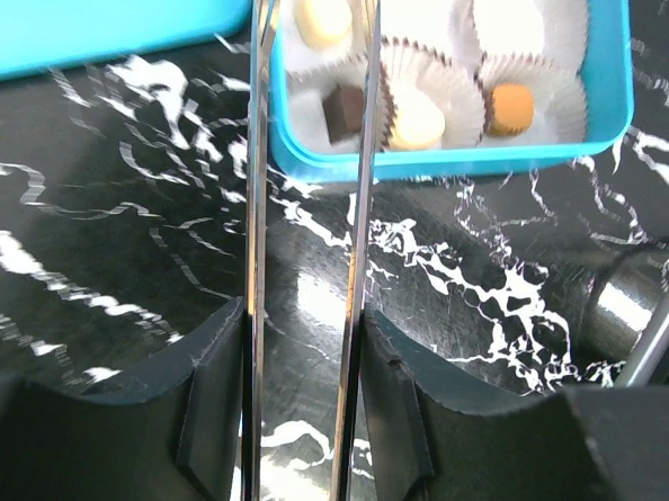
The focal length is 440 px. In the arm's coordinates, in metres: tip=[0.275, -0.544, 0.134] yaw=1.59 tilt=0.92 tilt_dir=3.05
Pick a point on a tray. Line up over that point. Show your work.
Tray: at (607, 62)
Where the gripper would land: (279, 299)
Gap right in the image ≈ 0.174 m
Gap up in the image ≈ 0.131 m
Image right, in the arm's axes = (cos(yaw), sin(yaw)) = (cos(1.59), sin(1.59)) = (-0.019, 1.000)
Image up, in the arm's axes = (-sin(yaw), cos(yaw)) = (-1.000, -0.019)
Move = gap right × image right + gap up × image up = 0.174 × (-0.019, 1.000) + 0.131 × (-1.000, -0.019) = (-0.134, 0.172) m
Goal = tip + move = (0.275, -0.544) + (-0.134, 0.172) = (0.141, -0.372) m
Length of the move = √((-0.134)² + 0.172²) = 0.218 m
Lined up before moving (within 0.02 m)? 0.218 ≥ 0.02, so no
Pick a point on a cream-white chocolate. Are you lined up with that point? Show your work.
Cream-white chocolate: at (322, 14)
Where the gripper would land: (279, 299)
Gap right in the image ≈ 0.020 m
Gap up in the image ≈ 0.159 m
Image right, in the arm's axes = (cos(yaw), sin(yaw)) = (cos(1.59), sin(1.59)) = (-0.019, 1.000)
Image up, in the arm's axes = (-sin(yaw), cos(yaw)) = (-1.000, -0.019)
Move = gap right × image right + gap up × image up = 0.020 × (-0.019, 1.000) + 0.159 × (-1.000, -0.019) = (-0.159, 0.017) m
Goal = tip + move = (0.275, -0.544) + (-0.159, 0.017) = (0.116, -0.527) m
Length of the move = √((-0.159)² + 0.017²) = 0.160 m
Lined up (within 0.02 m)? 0.160 ≥ 0.02, so no
